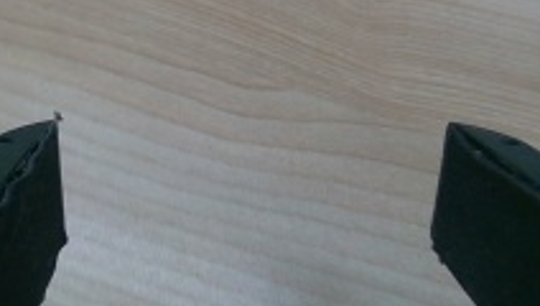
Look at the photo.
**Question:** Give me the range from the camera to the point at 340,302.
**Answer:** Somewhere near 146 mm.

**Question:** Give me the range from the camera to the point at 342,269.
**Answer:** Somewhere near 150 mm.

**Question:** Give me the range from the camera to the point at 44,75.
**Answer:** Somewhere near 163 mm.

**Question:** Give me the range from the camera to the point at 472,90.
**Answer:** Somewhere near 180 mm.

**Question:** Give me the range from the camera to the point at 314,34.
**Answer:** Somewhere near 182 mm.

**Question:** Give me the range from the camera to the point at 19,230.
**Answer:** Somewhere near 75 mm.

